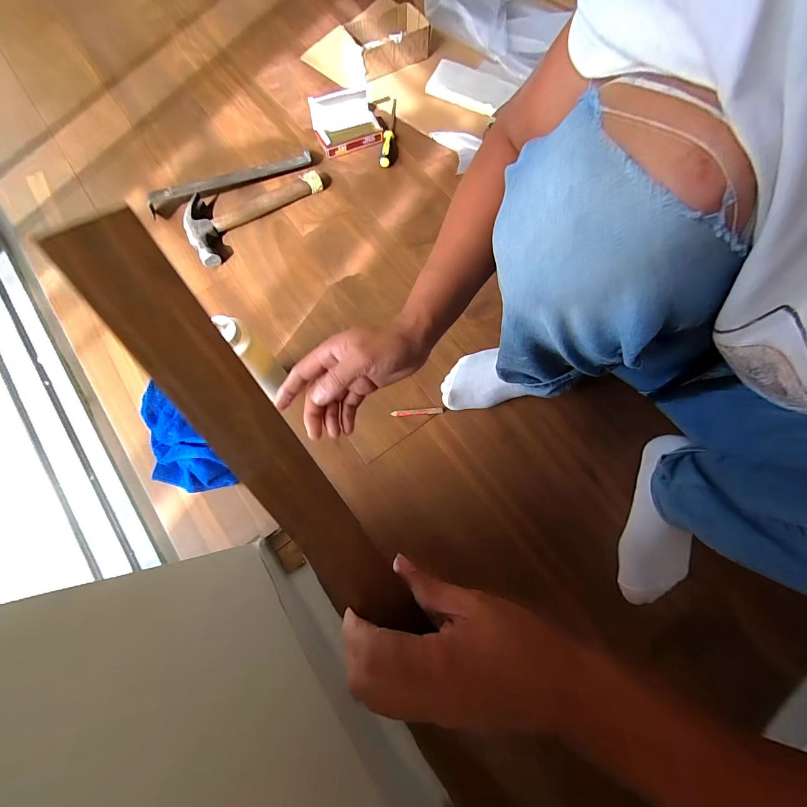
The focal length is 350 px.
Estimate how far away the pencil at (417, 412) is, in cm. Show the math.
Edges: (390, 414), (443, 410)
True span across the line of sight ≈ 9.2 cm
Apparent span = √((443 - 390)² + (414 - 410)²) = 53 px
Depth = focal length × true span / apparent span = 350 × 9.2 / 53 = 60.8 cm
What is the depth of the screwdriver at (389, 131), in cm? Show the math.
Edges: (395, 99), (386, 168)
True span across the line of sight ≈ 15.6 cm
Apparent span = √((395 - 386)² + (168 - 99)²) = 70 px
Depth = focal length × true span / apparent span = 350 × 15.6 / 70 = 78.0 cm
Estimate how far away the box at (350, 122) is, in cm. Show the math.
Edges: (313, 130), (372, 110)
True span across the line of sight ≈ 13.5 cm
Apparent span = √((372 - 313)² + (130 - 110)²) = 62 px
Depth = focal length × true span / apparent span = 350 × 13.5 / 62 = 76.2 cm
